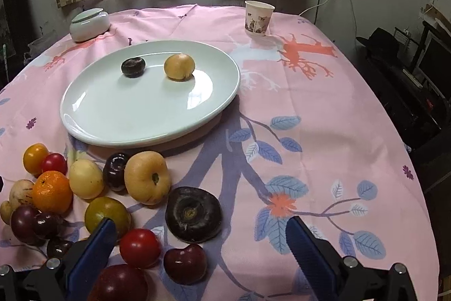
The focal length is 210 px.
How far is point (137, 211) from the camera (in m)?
0.178
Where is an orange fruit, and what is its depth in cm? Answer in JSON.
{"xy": [51, 193], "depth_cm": 15.3}
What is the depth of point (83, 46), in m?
0.448
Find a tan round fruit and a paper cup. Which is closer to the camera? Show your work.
Tan round fruit: at (148, 179), depth ≈ 16.4 cm
Paper cup: at (258, 11), depth ≈ 36.7 cm
Compare the depths: 16.4 < 36.7
Closer: tan round fruit
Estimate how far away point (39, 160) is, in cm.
18.9
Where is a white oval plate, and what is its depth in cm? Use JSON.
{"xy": [105, 107], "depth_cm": 26.2}
